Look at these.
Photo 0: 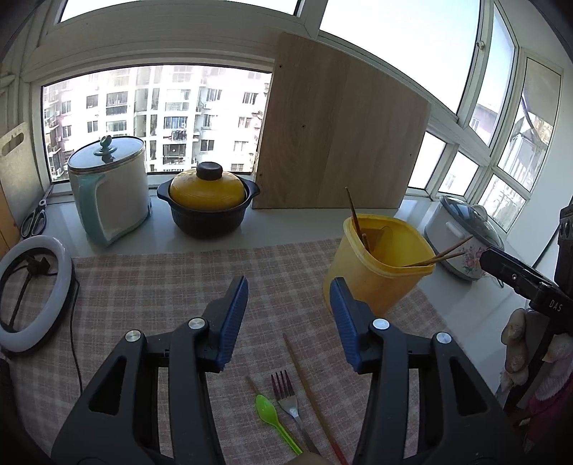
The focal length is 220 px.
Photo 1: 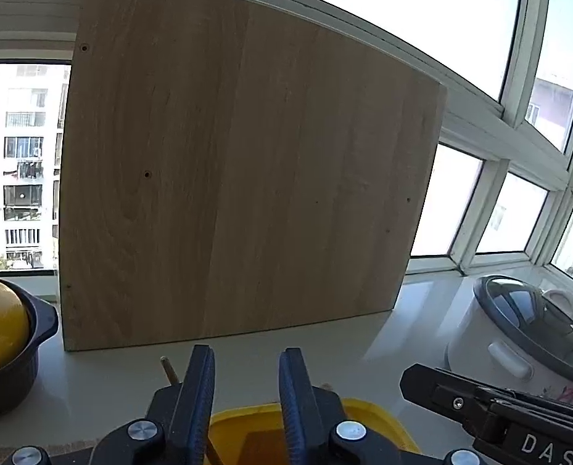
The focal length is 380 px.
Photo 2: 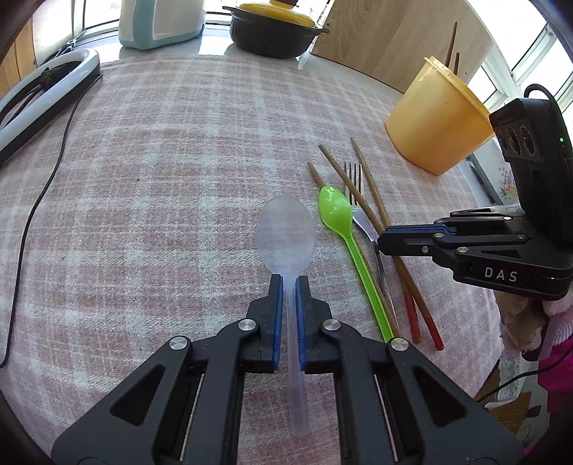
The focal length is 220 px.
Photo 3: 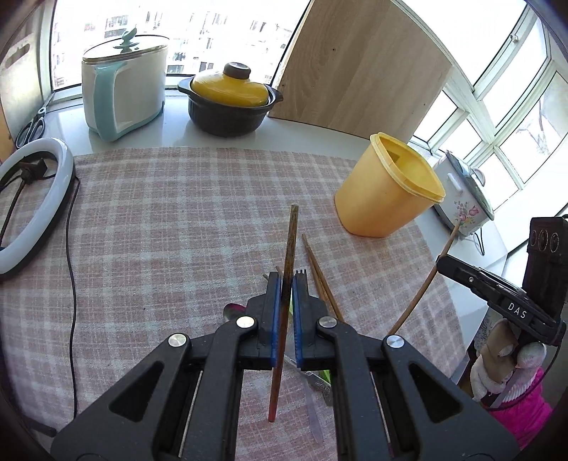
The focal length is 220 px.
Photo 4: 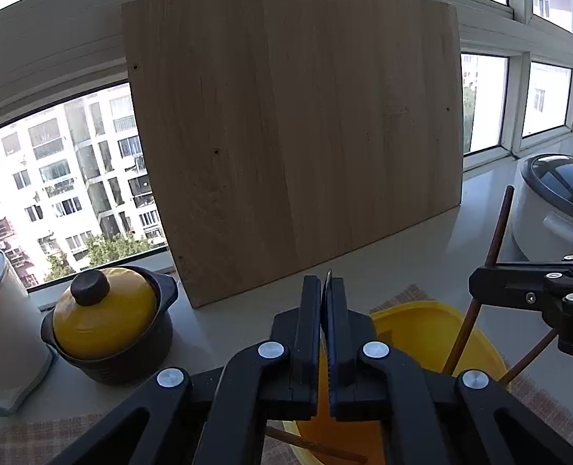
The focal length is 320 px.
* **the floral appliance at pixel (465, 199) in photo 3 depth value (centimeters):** 44.7
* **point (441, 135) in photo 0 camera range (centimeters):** 73.4
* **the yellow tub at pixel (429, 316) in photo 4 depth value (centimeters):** 22.8
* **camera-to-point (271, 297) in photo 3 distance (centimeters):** 9.6
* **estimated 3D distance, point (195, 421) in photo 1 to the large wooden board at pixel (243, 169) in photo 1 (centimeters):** 36.3
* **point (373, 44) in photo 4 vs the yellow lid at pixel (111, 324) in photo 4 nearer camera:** yellow lid at pixel (111, 324) in photo 4
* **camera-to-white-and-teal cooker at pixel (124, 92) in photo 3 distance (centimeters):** 21.1
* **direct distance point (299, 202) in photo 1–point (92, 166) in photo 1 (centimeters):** 25.3
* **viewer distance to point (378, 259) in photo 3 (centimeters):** 34.6
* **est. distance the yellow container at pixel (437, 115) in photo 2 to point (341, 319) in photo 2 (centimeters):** 25.3
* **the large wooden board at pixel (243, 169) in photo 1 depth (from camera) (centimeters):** 42.2
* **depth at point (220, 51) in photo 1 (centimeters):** 36.2
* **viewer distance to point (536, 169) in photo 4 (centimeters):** 39.5
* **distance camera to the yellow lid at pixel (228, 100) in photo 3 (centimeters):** 30.1
